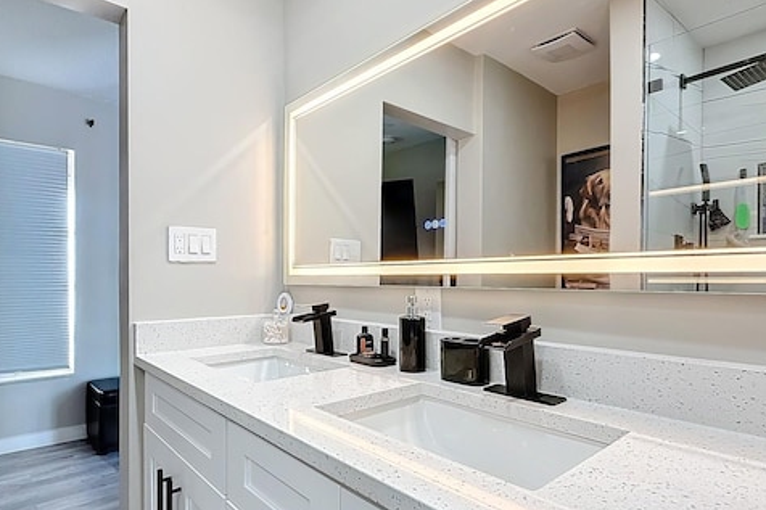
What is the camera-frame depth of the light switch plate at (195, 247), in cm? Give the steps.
Edge pixels: (167, 244), (216, 244)
True size parallel to the image plane ≈ 17.4 cm
Size in the image = 216 - 167 = 49 px
Focal length ≈ 460 px
Distance = focal length × true size / size in the image = 460 × 17.4 / 49 = 163.3 cm
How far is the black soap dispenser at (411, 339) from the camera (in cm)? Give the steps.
Edge pixels: (412, 295), (412, 373)
True size parallel to the image plane ≈ 20.6 cm
Size in the image = 373 - 295 = 78 px
Distance = focal length × true size / size in the image = 460 × 20.6 / 78 = 121.5 cm
